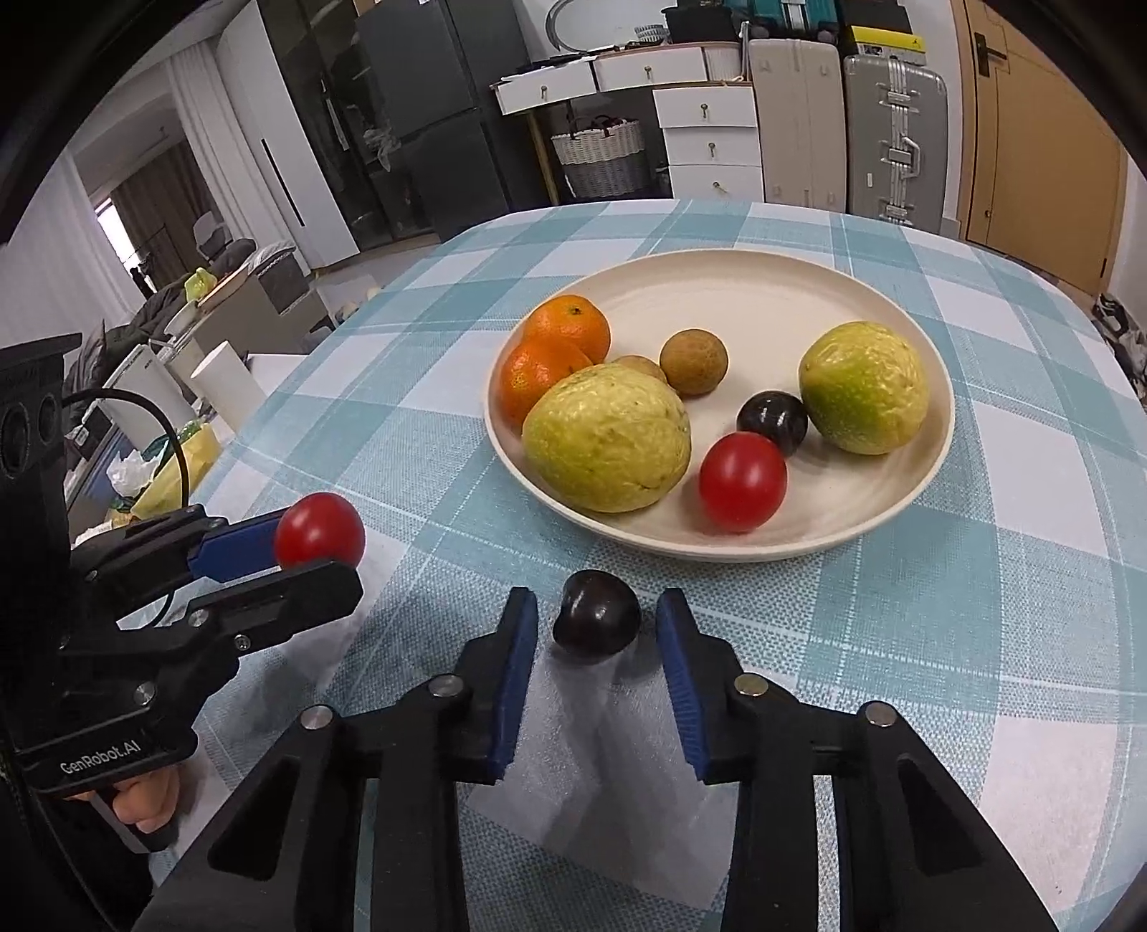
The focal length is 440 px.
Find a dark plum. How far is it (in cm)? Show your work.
Location: (596, 621)
Endpoints: (560, 606), (640, 628)
Size in pixels = sqrt((640 - 560)^2 + (628 - 606)^2) = 83 px
Physical size: about 2.5 cm
Distance from the camera = focal length * physical size / size in pixels = 440 * 2.5 / 83 = 13.3 cm
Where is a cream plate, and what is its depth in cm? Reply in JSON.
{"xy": [824, 508], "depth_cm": 14.2}
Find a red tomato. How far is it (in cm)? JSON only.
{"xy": [742, 480], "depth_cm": 12.7}
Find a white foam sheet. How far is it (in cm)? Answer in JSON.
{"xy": [609, 775], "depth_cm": 10.9}
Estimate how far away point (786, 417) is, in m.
0.143
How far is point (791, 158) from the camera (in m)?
1.103
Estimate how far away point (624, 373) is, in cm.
13.2
